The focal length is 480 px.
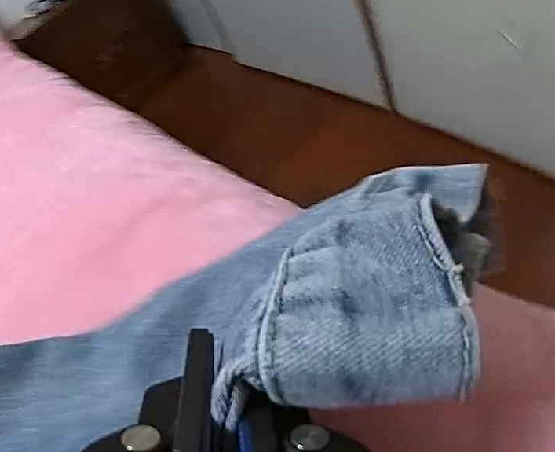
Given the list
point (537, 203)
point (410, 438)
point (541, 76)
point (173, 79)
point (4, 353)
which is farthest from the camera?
point (173, 79)

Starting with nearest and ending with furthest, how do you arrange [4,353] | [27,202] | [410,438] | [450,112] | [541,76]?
[410,438] → [4,353] → [27,202] → [541,76] → [450,112]

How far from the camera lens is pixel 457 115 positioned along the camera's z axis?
100.2 centimetres

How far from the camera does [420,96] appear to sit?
1.06m

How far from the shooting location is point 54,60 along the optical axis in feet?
4.73

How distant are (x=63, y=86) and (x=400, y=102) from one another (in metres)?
0.79

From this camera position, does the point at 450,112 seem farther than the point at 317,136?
No

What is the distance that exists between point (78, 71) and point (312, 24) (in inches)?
34.12

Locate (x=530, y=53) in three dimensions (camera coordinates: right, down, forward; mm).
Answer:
(453, -296, 722)

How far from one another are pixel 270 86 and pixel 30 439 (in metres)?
1.38

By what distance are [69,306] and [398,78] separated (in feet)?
3.11

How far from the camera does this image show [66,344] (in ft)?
0.96

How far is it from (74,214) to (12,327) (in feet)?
0.41

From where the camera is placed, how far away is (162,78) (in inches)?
69.82

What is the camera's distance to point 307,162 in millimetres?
1221

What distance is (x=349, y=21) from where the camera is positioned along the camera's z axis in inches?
41.22

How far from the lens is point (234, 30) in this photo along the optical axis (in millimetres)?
1493

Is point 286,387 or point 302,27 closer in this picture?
point 286,387

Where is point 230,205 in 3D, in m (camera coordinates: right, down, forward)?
(-0.036, -0.016, 0.370)

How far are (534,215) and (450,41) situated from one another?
382 millimetres

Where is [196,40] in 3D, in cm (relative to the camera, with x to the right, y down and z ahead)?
(-30.8, -73.3, 178.1)

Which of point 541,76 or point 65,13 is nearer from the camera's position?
point 541,76

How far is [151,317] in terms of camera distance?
284 mm
